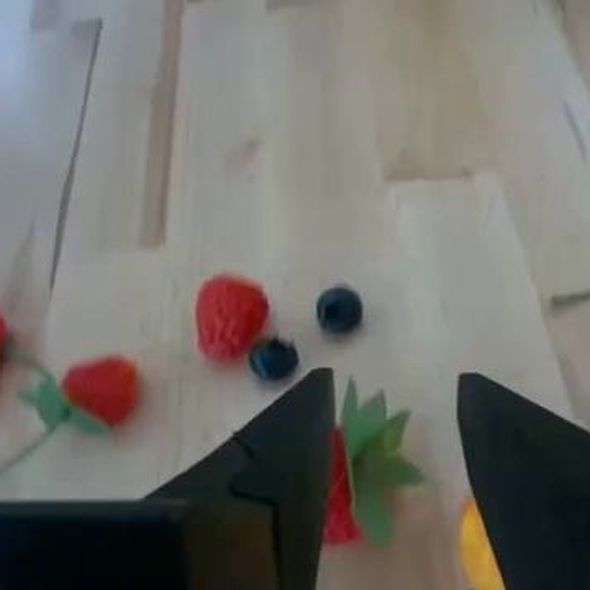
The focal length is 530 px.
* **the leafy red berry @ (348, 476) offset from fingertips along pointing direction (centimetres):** 2.3
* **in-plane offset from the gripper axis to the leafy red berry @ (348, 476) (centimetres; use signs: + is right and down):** -1.0, 3.9
